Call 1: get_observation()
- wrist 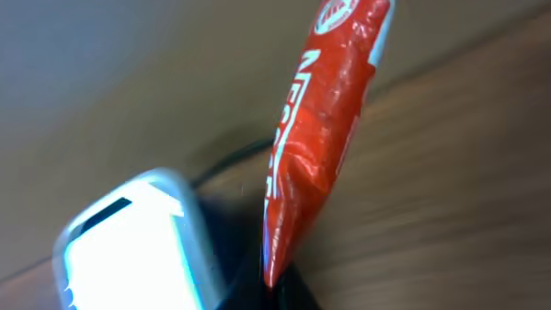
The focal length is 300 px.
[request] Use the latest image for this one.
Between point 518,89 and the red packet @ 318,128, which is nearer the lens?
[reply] red packet @ 318,128
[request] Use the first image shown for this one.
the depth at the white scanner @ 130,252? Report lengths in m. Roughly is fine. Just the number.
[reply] 0.15
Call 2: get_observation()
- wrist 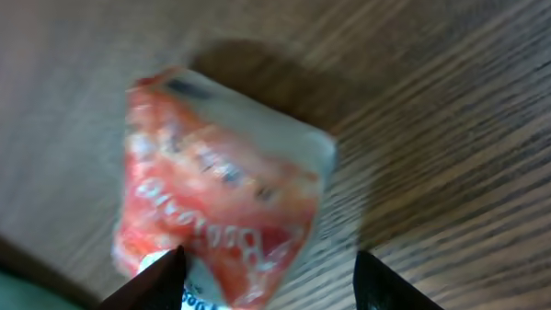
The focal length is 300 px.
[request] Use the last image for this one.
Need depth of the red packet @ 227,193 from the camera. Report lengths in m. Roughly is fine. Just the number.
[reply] 0.07
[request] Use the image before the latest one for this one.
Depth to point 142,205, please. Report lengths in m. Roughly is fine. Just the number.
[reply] 0.15
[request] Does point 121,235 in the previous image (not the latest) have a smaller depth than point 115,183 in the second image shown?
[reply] No
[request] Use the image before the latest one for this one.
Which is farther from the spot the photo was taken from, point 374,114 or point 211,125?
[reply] point 211,125
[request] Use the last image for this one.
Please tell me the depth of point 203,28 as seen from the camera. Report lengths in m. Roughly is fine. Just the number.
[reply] 0.09
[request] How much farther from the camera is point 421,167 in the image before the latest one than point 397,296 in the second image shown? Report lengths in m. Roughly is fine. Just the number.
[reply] 0.11
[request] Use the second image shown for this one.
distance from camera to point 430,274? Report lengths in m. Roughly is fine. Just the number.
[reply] 0.10
